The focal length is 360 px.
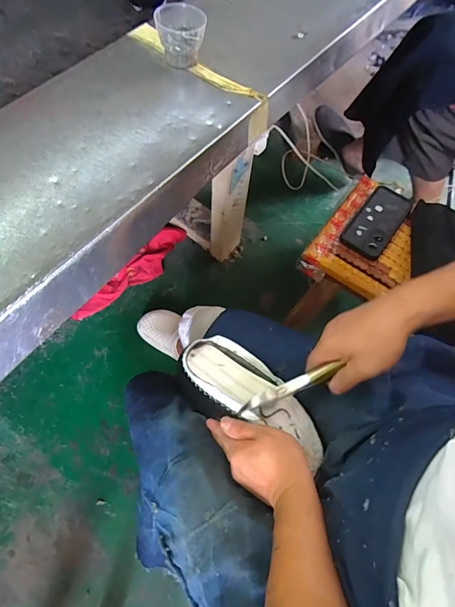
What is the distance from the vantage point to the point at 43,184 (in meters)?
0.394

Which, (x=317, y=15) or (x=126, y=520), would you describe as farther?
(x=126, y=520)

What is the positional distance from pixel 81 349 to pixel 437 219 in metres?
0.937

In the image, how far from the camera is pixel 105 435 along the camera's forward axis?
93.8 centimetres

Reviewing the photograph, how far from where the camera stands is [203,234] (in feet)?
3.610

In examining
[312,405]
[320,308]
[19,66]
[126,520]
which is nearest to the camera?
[312,405]

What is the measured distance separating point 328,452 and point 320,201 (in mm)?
1078

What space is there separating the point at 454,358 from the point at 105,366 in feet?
2.765

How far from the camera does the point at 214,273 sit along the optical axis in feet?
3.814

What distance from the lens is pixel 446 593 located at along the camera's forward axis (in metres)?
0.210

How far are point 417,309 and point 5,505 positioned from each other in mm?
1008

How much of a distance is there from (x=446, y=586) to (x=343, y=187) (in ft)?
4.175

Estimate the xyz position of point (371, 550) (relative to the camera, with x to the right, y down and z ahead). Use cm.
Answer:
(11.1, 19.0, 27.8)

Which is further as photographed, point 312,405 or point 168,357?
point 168,357

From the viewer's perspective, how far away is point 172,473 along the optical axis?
1.452 feet

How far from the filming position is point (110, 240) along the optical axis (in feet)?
1.233

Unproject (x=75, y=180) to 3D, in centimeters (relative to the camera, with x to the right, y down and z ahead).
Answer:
(-16.9, -13.6, 40.0)

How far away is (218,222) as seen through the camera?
95.1 centimetres

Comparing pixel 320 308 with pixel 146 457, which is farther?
pixel 320 308

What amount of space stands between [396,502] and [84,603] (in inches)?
33.62

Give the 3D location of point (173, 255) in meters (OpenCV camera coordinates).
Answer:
(-0.172, -0.152, 1.147)

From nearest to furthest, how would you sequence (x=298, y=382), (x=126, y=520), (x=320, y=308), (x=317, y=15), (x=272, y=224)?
(x=298, y=382) → (x=317, y=15) → (x=320, y=308) → (x=126, y=520) → (x=272, y=224)

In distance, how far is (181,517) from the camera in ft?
1.362
